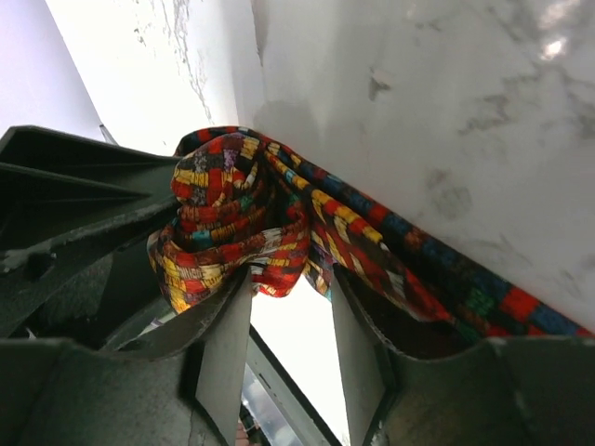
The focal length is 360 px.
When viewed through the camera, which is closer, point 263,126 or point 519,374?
point 519,374

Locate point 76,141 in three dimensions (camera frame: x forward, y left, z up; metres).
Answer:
(0.141, 0.086, 0.032)

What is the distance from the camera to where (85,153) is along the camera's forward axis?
0.473 feet

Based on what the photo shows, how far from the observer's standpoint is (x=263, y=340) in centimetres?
36.0

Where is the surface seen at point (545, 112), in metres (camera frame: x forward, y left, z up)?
(0.062, -0.043, 0.019)

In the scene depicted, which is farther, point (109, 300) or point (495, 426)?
point (109, 300)

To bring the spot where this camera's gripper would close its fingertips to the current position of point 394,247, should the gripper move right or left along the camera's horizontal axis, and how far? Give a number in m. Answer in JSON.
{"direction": "right", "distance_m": 0.032}

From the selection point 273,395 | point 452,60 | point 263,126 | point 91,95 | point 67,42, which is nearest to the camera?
point 452,60

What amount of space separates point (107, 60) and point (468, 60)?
15.04 inches

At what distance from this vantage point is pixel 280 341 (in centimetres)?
30.6

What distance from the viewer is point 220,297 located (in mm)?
107

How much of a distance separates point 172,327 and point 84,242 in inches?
1.92

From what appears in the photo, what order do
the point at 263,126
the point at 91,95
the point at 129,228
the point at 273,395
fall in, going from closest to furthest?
the point at 129,228
the point at 263,126
the point at 273,395
the point at 91,95

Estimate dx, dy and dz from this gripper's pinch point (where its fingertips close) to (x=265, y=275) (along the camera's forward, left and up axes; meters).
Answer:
(-0.007, 0.010, 0.001)

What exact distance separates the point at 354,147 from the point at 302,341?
0.177 metres

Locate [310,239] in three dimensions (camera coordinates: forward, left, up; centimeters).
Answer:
(14.4, -0.6, -0.6)

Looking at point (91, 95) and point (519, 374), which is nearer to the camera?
point (519, 374)

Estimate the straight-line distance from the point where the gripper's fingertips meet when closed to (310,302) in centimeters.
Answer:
5.9

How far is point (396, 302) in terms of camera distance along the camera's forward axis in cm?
10.9

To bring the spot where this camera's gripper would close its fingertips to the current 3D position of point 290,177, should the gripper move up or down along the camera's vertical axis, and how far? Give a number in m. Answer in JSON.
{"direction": "up", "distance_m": 0.037}

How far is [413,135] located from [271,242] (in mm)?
61

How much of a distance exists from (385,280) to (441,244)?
0.067 feet

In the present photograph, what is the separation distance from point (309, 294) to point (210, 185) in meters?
0.092

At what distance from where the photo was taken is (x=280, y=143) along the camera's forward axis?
14.4 centimetres

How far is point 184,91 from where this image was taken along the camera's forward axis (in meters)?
0.210

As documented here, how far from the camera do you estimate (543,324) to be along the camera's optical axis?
8.0cm

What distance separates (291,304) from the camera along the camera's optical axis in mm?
233
